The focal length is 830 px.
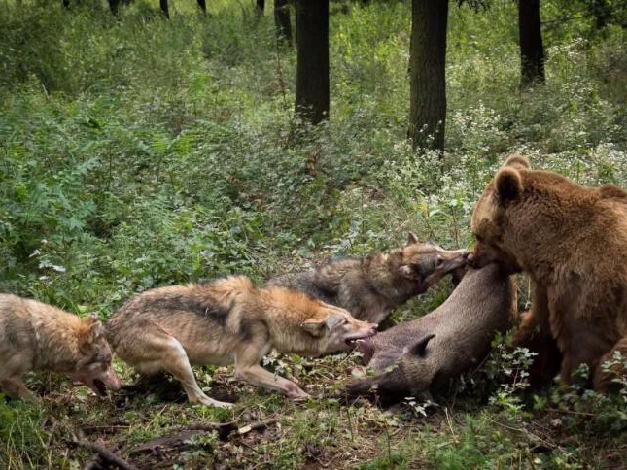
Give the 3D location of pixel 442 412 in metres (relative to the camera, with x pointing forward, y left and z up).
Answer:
(7.13, -1.11, -1.52)

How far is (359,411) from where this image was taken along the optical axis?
22.9ft

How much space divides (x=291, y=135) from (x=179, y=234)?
4.69 meters

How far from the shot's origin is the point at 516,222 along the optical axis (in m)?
7.14

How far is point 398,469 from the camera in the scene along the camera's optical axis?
6064mm

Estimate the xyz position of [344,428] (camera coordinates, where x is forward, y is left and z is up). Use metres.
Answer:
(6.80, -0.25, -1.58)

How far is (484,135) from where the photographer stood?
42.2 ft

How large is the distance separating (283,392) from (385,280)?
6.60 feet

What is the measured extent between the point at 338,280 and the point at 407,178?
2949 millimetres

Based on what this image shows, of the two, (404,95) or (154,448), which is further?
(404,95)

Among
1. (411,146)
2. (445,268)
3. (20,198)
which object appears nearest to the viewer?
(445,268)

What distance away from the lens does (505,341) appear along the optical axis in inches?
281

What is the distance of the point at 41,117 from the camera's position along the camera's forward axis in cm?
1411

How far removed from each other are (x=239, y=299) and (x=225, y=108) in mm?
10594

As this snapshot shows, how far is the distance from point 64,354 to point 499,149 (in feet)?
29.7

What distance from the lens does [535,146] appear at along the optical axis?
14202mm

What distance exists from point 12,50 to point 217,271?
12.3 meters

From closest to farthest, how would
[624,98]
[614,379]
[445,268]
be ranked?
[614,379] < [445,268] < [624,98]

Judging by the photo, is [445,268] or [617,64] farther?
[617,64]

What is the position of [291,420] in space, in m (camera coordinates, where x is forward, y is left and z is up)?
(6.97, 0.19, -1.56)

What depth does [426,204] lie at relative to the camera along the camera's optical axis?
1023 cm

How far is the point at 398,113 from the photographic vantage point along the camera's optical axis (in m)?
17.2

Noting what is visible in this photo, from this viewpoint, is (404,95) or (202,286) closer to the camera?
(202,286)
